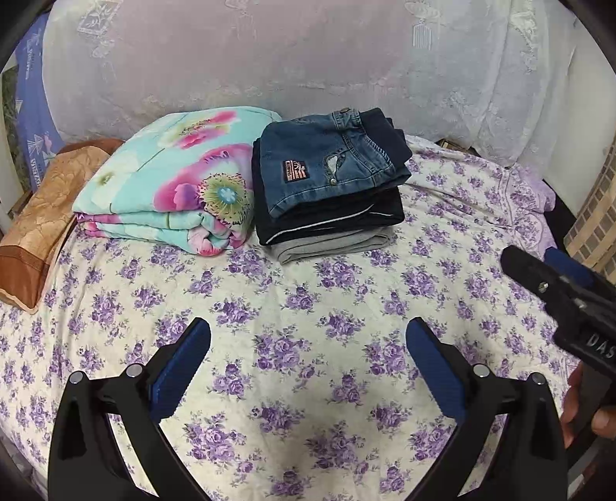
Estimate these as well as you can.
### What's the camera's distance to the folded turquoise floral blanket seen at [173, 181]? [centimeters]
Around 34.1 cm

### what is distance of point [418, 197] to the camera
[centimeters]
Around 53.1 cm

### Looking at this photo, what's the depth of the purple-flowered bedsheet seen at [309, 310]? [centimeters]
Around 34.8 cm

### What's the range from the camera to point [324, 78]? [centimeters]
Around 47.7 cm

